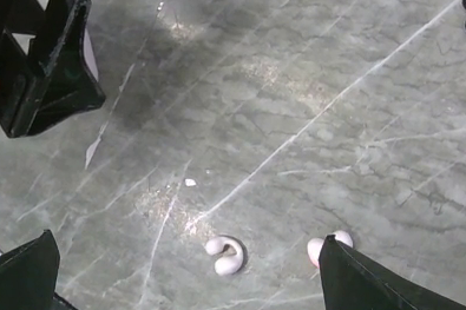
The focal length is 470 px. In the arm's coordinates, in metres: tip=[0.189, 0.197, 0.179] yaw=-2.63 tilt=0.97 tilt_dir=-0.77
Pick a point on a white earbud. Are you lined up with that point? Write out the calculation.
White earbud: pixel (230, 264)
Going straight down, the gripper lands at: (296, 226)
Error right in the picture ≈ -0.041 m
Error up in the picture ≈ -0.025 m
Picture right, in the arm's axes = (cos(yaw), sin(yaw)) = (cos(-2.63), sin(-2.63)) = (-0.872, -0.490)
Picture up, in the arm's axes = (-sin(yaw), cos(yaw)) = (0.490, -0.872)
Move = error right · picture right + error up · picture up = -0.041 · (-0.872, -0.490) + (-0.025) · (0.490, -0.872) = (0.024, 0.042) m
Target = tip + move = (0.189, 0.197) + (0.024, 0.042) = (0.213, 0.239) m
Length of the move = √(0.024² + 0.042²) = 0.048 m
Lined up (within 0.02 m)? 0.048 ≥ 0.02, so no
